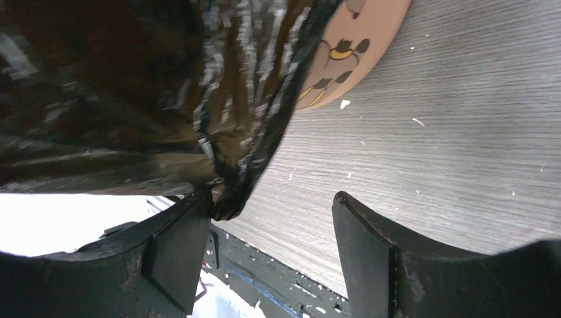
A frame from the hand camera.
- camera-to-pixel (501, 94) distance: 16.4 cm.
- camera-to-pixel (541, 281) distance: 3.7 cm.
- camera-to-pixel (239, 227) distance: 42.9 cm.
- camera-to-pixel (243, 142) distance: 11.5 cm.
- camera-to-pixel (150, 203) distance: 78.2 cm.
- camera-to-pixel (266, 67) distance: 9.5 cm.
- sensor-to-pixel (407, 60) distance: 20.1 cm.
